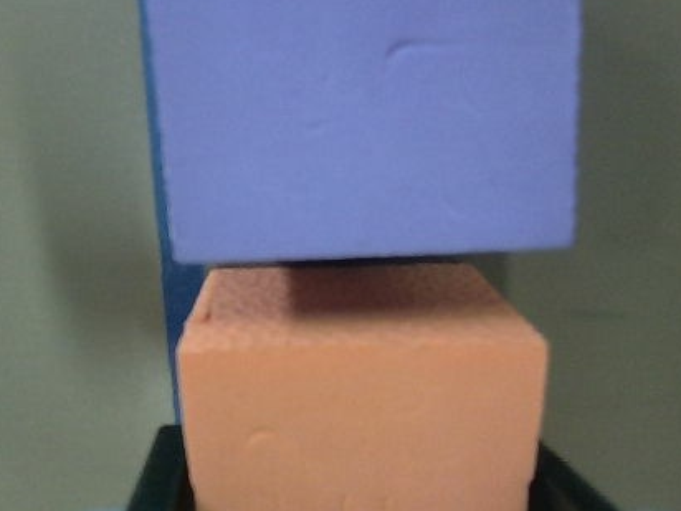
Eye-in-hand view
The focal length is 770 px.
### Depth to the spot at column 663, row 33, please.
Roughly 0.173m.

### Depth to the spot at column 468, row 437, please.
Roughly 0.128m.

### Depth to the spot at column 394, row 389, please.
Roughly 0.126m.

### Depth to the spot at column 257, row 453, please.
Roughly 0.126m.

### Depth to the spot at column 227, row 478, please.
Roughly 0.127m.

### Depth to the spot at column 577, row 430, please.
Roughly 0.191m.

